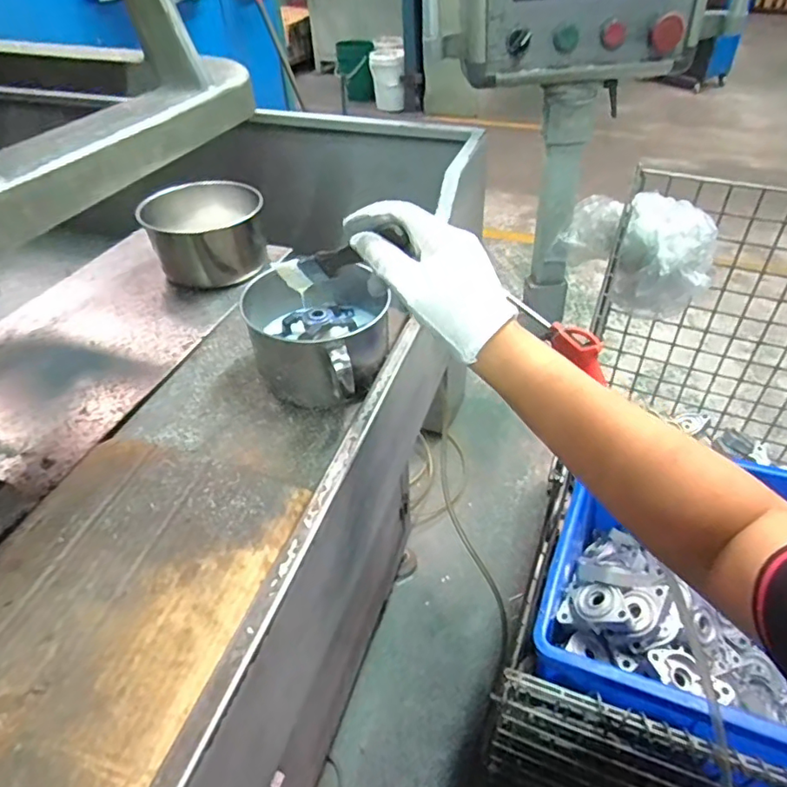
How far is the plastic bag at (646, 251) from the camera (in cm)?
83.3
